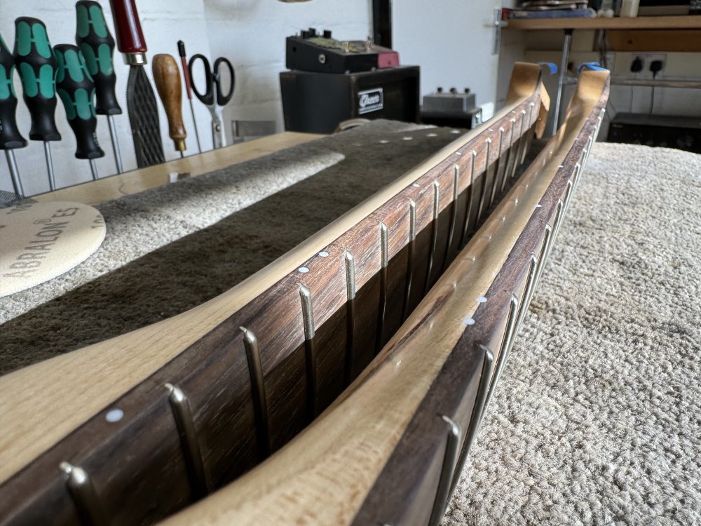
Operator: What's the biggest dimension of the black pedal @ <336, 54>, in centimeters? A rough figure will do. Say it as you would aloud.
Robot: fifteen centimetres
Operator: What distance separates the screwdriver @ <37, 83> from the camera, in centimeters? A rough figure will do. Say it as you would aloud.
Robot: fifty-seven centimetres
